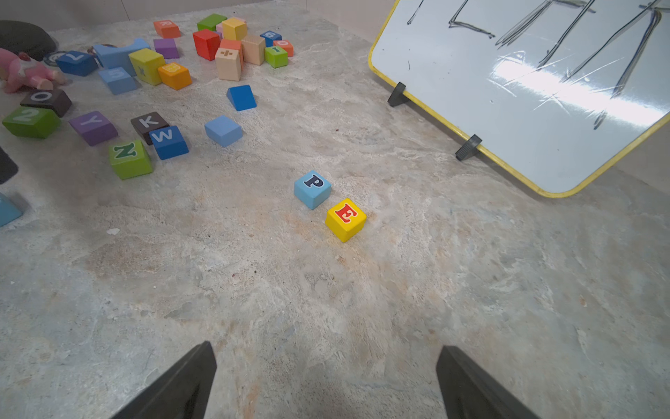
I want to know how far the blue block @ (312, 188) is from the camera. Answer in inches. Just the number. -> 9.7
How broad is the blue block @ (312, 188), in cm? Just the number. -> 3.3
